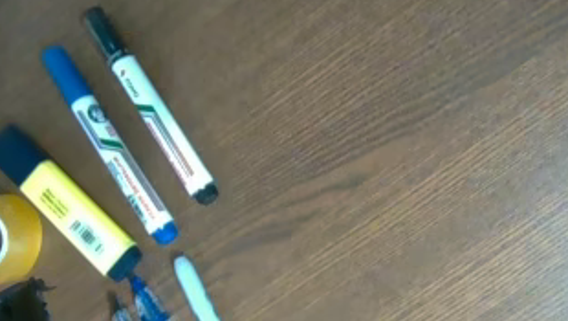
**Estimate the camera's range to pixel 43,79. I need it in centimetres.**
I'd estimate 39.3 cm.

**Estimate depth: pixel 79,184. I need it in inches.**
Around 15.2 in.

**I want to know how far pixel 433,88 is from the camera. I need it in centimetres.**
That's 33.2 cm.

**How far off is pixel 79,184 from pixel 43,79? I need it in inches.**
They're about 2.8 in apart.

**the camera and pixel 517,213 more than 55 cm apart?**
no

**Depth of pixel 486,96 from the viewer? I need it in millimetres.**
325 mm from the camera.

